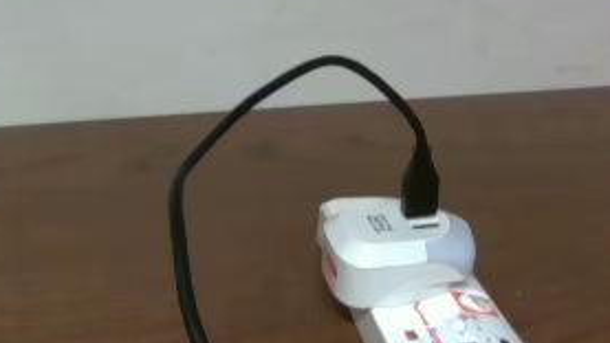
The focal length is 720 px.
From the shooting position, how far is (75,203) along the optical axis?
48.0 centimetres

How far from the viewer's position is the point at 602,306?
40.9 centimetres

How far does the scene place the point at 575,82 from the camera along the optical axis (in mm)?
700

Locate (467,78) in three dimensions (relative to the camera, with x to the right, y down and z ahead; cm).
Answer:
(13.9, -8.1, 67.4)

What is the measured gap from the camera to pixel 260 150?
56.5 centimetres

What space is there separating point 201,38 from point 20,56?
0.150 metres

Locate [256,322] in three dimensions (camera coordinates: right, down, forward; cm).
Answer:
(-2.6, 8.0, 37.7)

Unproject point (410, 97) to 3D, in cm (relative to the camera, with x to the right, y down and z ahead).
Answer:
(9.0, -6.4, 66.9)

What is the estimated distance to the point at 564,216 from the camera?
1.622ft

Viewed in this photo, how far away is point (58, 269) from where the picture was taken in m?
0.409

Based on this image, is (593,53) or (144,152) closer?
(144,152)

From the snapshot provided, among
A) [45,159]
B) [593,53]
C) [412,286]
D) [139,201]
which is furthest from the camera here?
[593,53]

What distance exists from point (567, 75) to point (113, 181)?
422mm

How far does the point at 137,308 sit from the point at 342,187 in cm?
18.7

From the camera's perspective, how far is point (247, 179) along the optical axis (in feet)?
1.714

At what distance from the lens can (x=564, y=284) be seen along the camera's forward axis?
426 mm

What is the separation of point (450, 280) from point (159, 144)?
0.290 m

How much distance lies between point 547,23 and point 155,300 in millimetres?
445

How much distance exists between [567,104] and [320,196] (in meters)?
0.276

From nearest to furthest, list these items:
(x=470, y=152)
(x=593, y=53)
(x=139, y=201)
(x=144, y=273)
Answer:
(x=144, y=273)
(x=139, y=201)
(x=470, y=152)
(x=593, y=53)

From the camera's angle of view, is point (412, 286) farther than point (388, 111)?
No

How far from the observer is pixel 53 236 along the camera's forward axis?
441 mm

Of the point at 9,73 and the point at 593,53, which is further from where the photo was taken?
the point at 593,53
